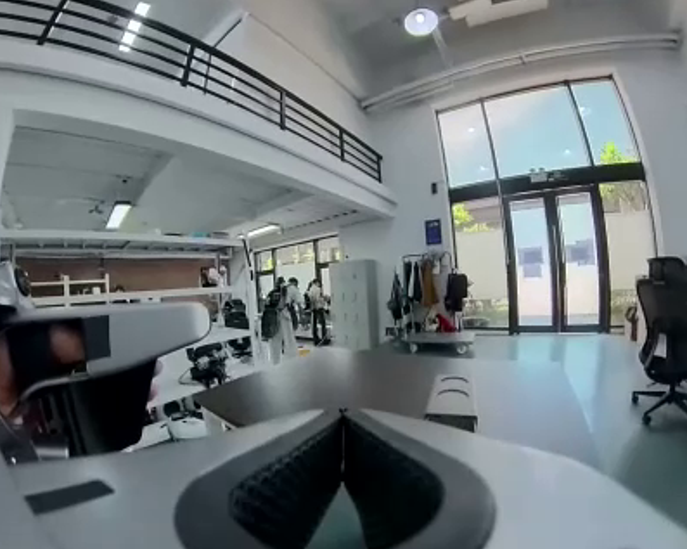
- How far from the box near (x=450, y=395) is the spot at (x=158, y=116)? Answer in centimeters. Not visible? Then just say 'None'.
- Approximately 265 cm
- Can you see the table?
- Yes
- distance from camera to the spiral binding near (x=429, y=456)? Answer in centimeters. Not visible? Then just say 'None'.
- None
